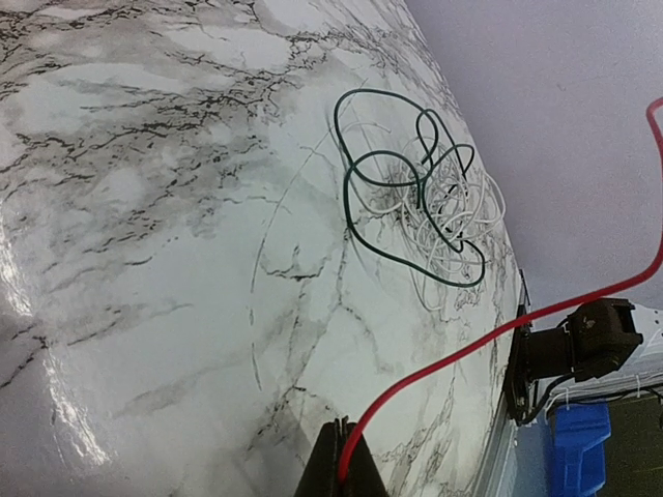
Q: Which has the lower depth value, point x=530, y=335 or point x=208, y=448?
A: Point x=208, y=448 is the nearer one.
Q: Which object has the greater depth, point x=513, y=124 or point x=142, y=485?
A: It's point x=513, y=124.
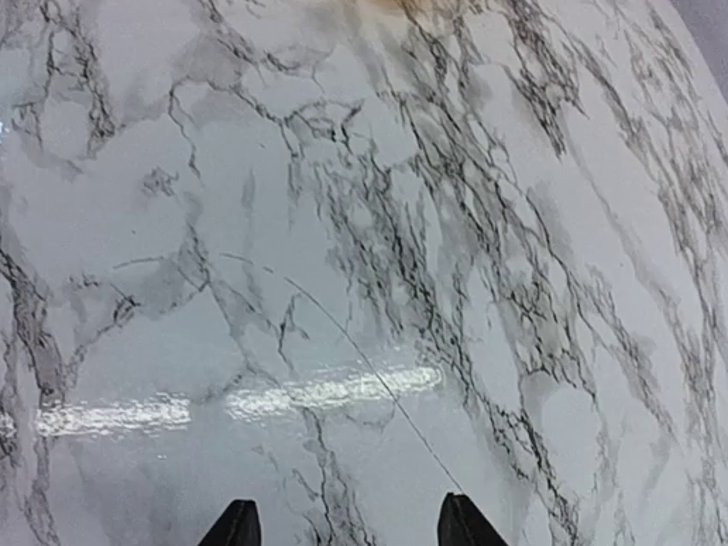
Q: Which has the lower depth value, point x=158, y=373 or point x=164, y=113?
A: Point x=158, y=373 is the nearer one.
Q: Which object has the greater depth, point x=610, y=364 or point x=144, y=263?
A: It's point x=610, y=364.
